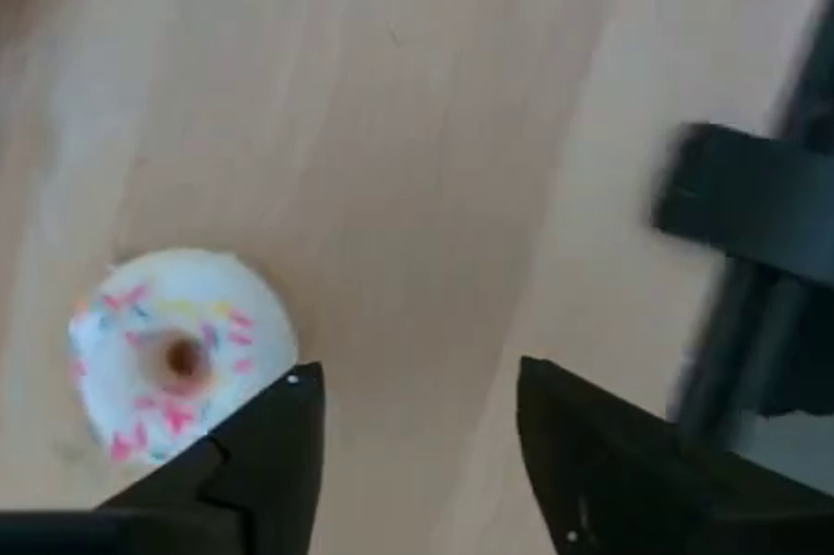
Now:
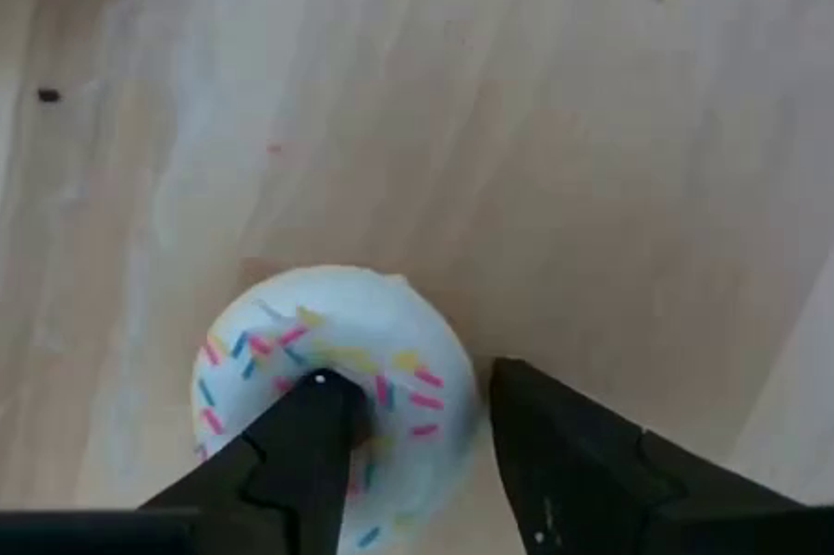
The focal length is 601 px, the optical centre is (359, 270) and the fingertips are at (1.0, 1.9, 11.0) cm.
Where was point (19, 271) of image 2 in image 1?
out of view
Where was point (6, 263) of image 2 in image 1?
out of view
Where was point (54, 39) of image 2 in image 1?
out of view
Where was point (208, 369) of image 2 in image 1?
[79, 331]
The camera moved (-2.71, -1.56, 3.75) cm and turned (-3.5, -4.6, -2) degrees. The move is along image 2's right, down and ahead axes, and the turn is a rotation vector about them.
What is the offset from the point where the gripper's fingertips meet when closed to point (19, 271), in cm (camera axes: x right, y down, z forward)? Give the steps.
Match in image 1: out of view, so can't triangulate
Depth by eye ≈ 12.5 cm
Right of the camera = (x − centre x) × depth / focal length = (19 − 359) × 12.5 / 601 = -7.1 cm
Down from the camera = (y − centre y) × depth / focal length = (271 − 270) × 12.5 / 601 = 0.0 cm
From the fingertips = (right, down, depth) − fingertips = (-7.1, 0.0, 12.5) − (1.0, 1.9, 11.0) = (-8.1, -1.9, 1.5) cm
Between the fingers? no
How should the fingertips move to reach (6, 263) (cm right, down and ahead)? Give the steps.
Match in image 1: out of view, so can't triangulate
Depth by eye ≈ 12.5 cm
Right of the camera = (x − centre x) × depth / focal length = (6 − 359) × 12.5 / 601 = -7.3 cm
Down from the camera = (y − centre y) × depth / focal length = (263 − 270) × 12.5 / 601 = -0.1 cm
From the fingertips = (right, down, depth) − fingertips = (-7.3, -0.1, 12.5) − (1.0, 1.9, 11.0) = (-8.3, -2.0, 1.5) cm
Between the fingers? no
